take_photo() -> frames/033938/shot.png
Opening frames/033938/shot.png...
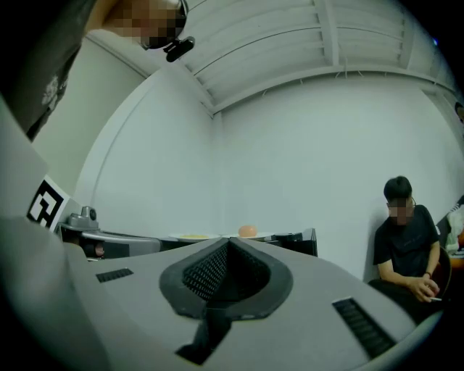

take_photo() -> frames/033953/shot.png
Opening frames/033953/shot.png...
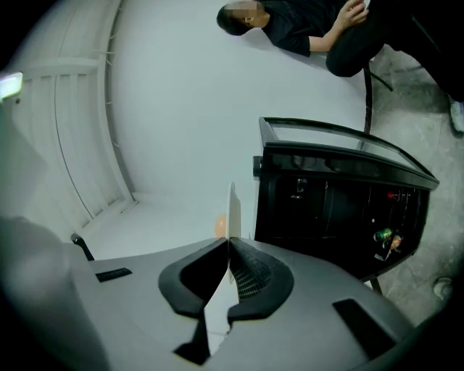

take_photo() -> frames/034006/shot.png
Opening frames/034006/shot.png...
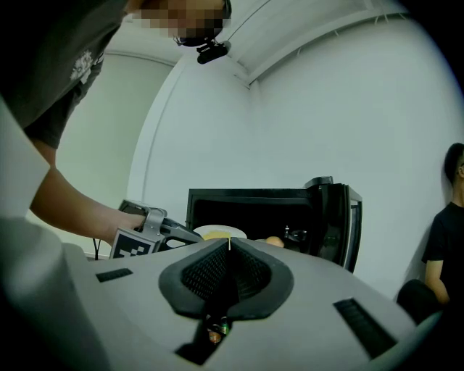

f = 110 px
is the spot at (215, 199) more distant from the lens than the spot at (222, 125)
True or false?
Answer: false
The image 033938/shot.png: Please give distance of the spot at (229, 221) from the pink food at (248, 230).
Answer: That's roughly 767 mm.
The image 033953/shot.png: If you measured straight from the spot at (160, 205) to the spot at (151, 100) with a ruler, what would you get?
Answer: ~1193 mm
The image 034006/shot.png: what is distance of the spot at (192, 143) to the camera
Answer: It's 812 mm away.
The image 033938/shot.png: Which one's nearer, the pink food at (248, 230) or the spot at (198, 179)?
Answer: It's the pink food at (248, 230).
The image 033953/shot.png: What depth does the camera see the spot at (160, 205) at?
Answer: I'd say 1257 mm.
